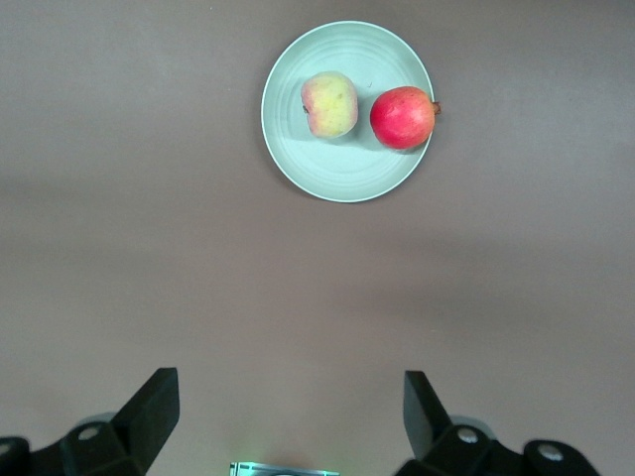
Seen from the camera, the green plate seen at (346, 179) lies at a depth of 54 centimeters.
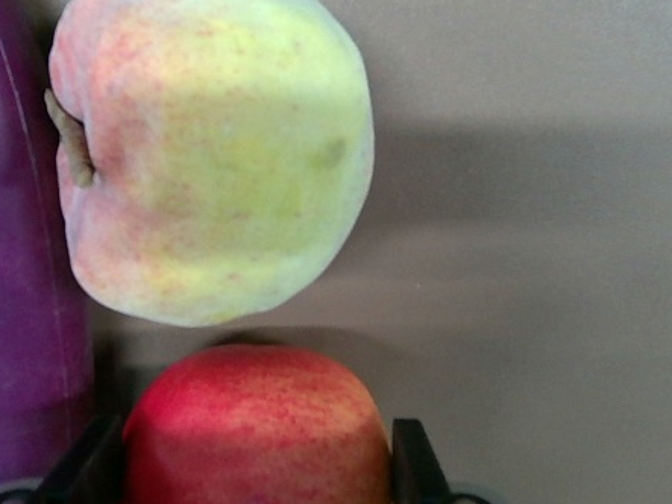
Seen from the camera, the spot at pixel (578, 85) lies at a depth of 17 centimeters.
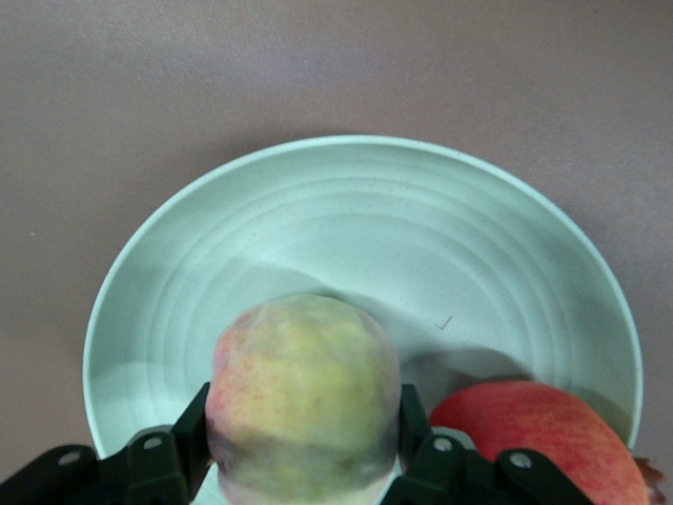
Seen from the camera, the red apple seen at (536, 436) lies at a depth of 13 centimeters.
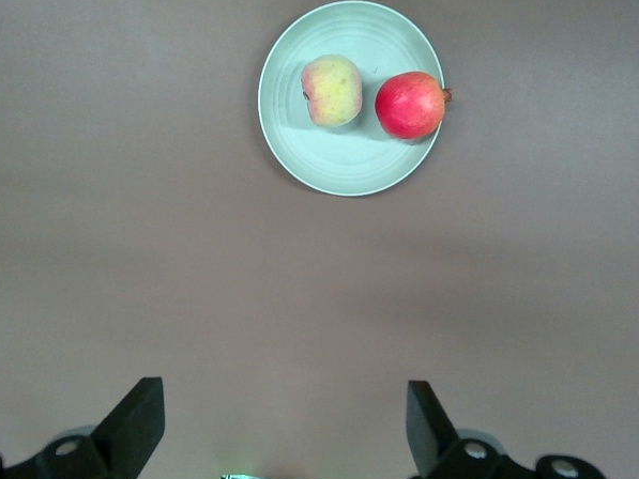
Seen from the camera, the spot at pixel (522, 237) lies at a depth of 57 centimeters.
